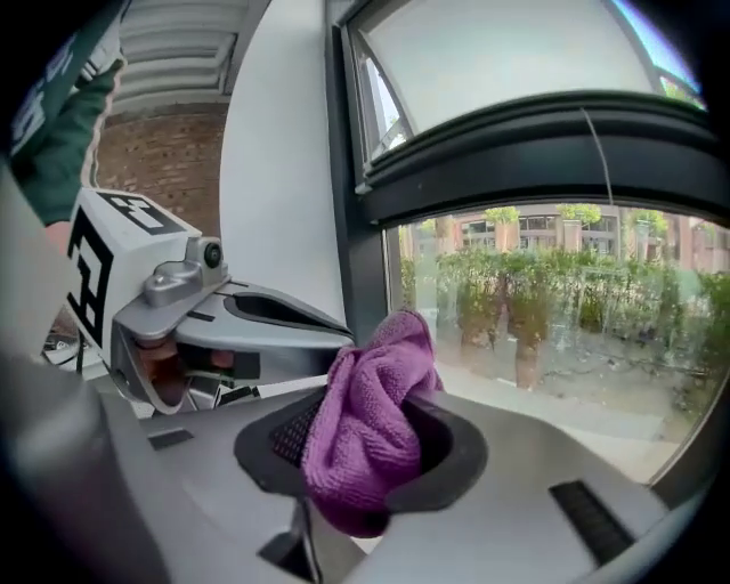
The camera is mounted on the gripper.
The distance between the lens and the spot at pixel x=373, y=213 is 355 mm.
The spot at pixel x=420, y=407 is at a depth of 69 mm.
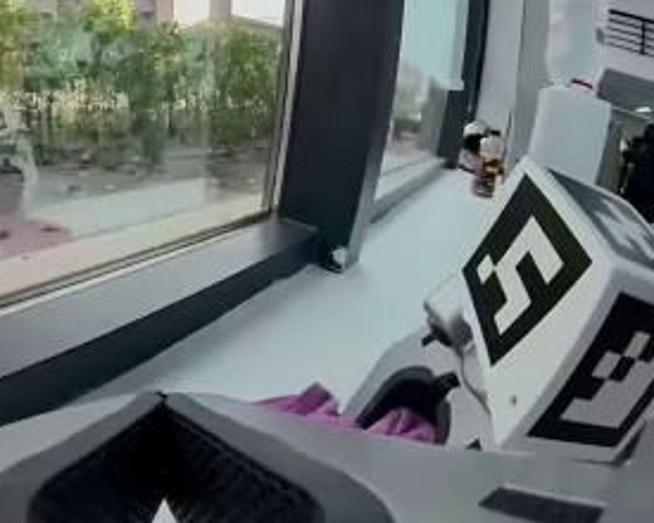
The distance between the lens and the spot at pixel x=58, y=65 is 194 mm.
The spot at pixel x=32, y=127 is at a depth of 193 mm.
